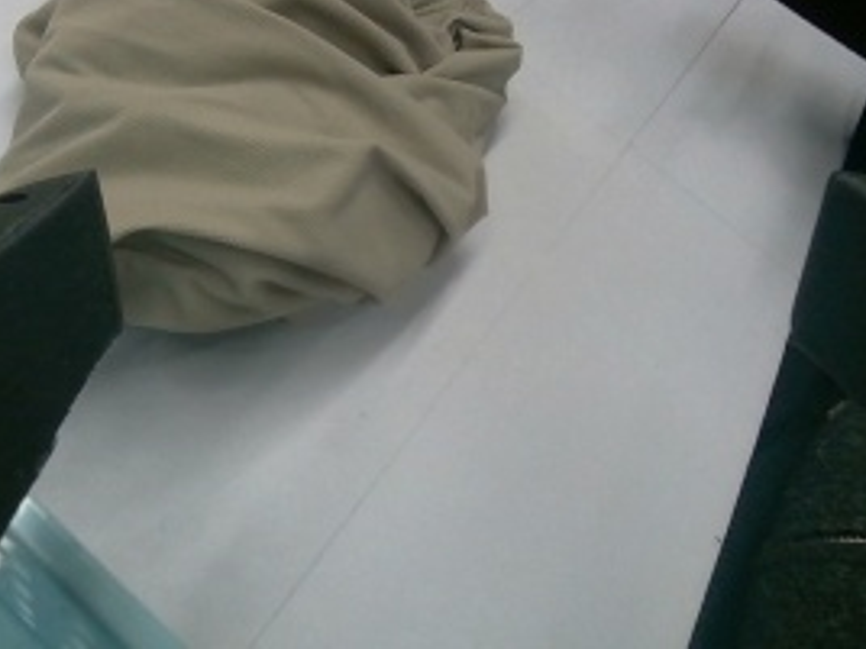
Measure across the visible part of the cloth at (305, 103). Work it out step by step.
Real span ≈ 17.6 cm
Edge pixels: (21, 103), (505, 103)
Apparent span = 505 - 21 = 484 px
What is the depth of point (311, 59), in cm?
21.1
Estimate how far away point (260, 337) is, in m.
0.226
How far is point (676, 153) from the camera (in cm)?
36.2
